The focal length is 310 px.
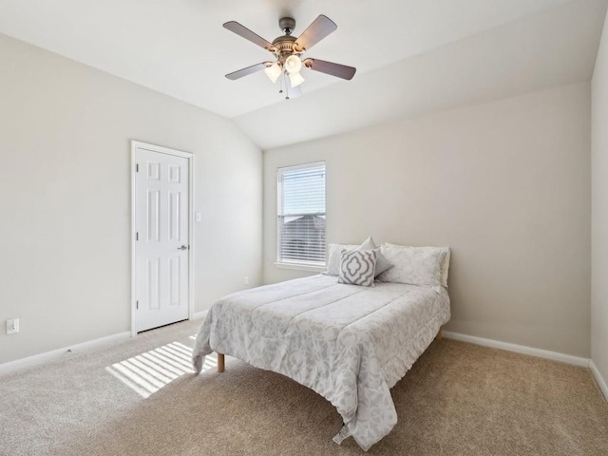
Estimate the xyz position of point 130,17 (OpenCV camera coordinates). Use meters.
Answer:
(-1.29, -1.57, 2.30)

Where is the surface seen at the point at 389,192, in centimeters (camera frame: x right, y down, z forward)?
(101, -43, 369)

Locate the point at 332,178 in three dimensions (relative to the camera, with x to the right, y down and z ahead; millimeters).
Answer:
(378, -673, 4176)

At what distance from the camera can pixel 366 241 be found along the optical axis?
355 cm

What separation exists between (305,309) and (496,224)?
2.14 meters

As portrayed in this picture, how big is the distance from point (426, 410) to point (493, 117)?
8.88 feet

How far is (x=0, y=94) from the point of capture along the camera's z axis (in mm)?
2496

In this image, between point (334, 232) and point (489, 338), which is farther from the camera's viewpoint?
point (334, 232)

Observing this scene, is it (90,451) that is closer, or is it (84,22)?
(90,451)

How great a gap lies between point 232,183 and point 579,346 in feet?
13.7

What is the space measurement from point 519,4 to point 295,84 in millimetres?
1609

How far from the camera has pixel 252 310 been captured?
223 cm

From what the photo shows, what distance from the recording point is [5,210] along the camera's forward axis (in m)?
2.52

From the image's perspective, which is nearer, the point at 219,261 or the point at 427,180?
the point at 427,180

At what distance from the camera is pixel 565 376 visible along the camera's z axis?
2.43 meters

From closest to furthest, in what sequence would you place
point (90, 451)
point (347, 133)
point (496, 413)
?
point (90, 451), point (496, 413), point (347, 133)

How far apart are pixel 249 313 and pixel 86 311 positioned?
189 centimetres

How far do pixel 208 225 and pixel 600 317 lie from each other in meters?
3.98

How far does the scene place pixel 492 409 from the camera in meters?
1.99

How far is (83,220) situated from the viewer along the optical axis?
9.75 ft

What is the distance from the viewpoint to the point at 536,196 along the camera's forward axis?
9.26 feet

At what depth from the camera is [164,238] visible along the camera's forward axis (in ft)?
12.0

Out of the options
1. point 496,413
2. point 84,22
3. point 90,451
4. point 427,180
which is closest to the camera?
point 90,451
